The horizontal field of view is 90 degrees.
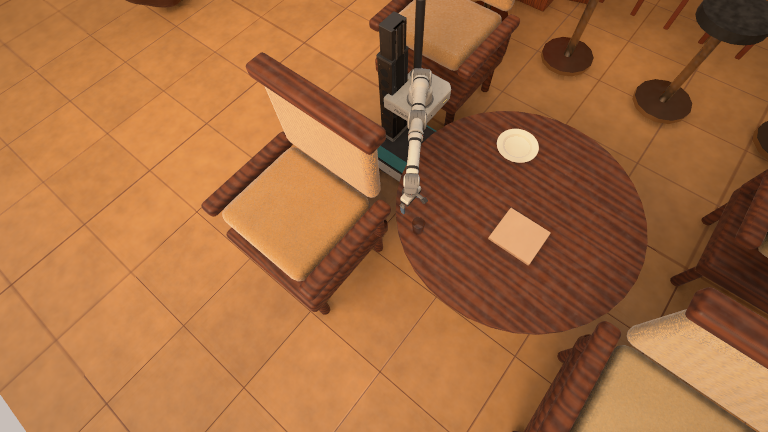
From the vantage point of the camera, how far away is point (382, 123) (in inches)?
107.49

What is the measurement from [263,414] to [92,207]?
208.7 centimetres

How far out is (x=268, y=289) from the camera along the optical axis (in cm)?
264.9

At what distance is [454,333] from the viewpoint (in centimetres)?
247.8

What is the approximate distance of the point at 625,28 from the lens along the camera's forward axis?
359.0 centimetres

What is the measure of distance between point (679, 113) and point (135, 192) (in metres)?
4.354

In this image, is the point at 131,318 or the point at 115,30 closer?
the point at 131,318

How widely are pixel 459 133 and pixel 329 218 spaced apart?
3.474 feet

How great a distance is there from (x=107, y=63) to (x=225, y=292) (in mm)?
2682

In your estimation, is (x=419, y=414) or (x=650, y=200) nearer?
(x=419, y=414)

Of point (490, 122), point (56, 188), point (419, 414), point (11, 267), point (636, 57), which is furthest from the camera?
point (636, 57)

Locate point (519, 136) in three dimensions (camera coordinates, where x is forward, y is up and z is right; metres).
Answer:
(2.478, 0.511, 0.871)

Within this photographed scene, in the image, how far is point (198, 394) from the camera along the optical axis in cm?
238.0

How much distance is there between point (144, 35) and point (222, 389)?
3.457 metres

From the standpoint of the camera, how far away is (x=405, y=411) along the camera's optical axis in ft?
7.537

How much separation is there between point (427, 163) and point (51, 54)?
3.923 m

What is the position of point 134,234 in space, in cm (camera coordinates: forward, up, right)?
(286.7, -13.8, -185.5)

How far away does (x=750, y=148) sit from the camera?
2.986 m

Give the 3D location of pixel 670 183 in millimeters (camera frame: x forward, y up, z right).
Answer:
(2882, 243, 2141)

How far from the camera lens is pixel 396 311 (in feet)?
8.373

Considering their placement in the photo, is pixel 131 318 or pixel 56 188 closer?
pixel 131 318

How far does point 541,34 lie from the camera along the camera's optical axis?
359.7 centimetres

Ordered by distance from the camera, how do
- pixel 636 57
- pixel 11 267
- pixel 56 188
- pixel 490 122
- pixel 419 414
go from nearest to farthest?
pixel 419 414 → pixel 490 122 → pixel 11 267 → pixel 56 188 → pixel 636 57
